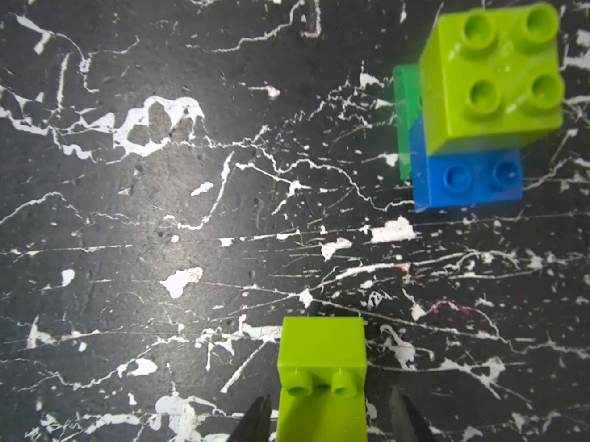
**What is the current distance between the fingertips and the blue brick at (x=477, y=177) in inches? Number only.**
3.4

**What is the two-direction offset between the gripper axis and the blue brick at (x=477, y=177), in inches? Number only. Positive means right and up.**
(1.9, 2.4)

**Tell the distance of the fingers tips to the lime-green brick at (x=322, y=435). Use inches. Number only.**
0.3

